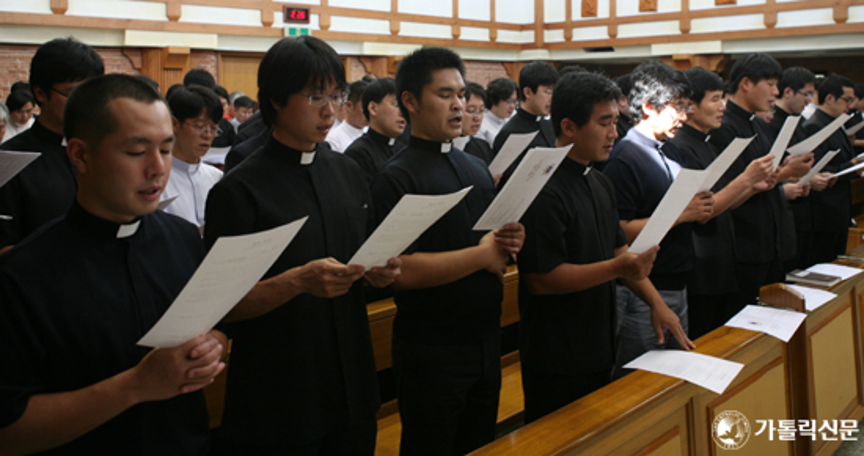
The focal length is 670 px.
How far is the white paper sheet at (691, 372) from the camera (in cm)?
205.1
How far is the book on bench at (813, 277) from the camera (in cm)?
297.7
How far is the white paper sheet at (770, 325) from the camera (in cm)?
250.0
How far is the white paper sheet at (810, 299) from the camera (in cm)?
274.6
